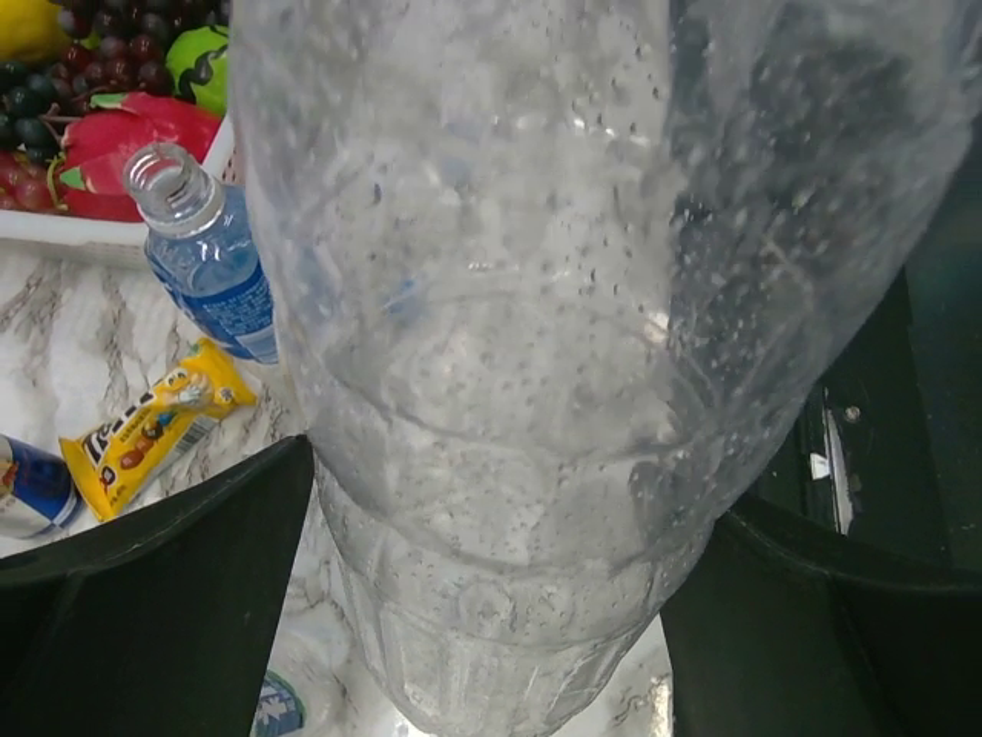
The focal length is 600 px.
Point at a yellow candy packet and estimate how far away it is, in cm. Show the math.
Pixel: (120, 456)
Edge pixels: (76, 485), (236, 371)
Size in pixels = sqrt((236 - 76)^2 + (485 - 371)^2) = 196 px
Actual size: about 11.9 cm
Distance from the camera = focal length * actual size / size in pixels = 600 * 11.9 / 196 = 36.4 cm
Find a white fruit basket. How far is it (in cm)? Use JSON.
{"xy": [97, 241], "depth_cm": 34.0}
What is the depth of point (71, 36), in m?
0.434
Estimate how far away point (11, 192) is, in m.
0.385
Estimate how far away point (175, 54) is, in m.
0.422
